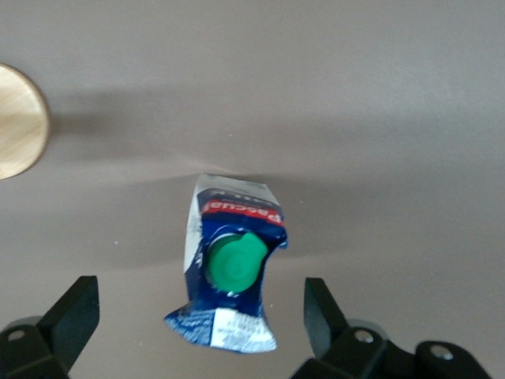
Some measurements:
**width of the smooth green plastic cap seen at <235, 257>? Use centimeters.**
3.0 cm

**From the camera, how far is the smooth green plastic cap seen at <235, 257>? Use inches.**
7.6 in

